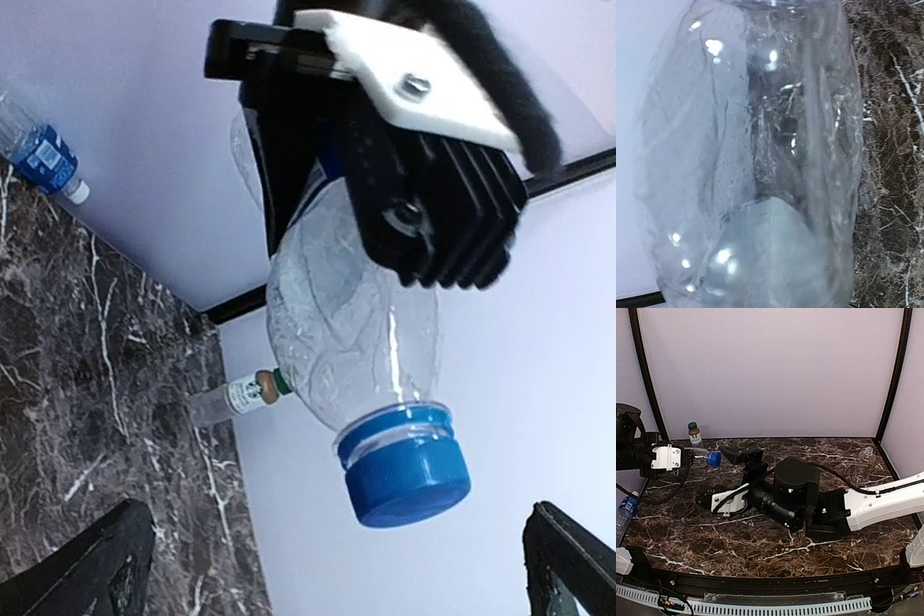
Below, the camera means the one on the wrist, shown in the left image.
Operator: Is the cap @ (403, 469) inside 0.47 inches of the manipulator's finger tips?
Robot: No
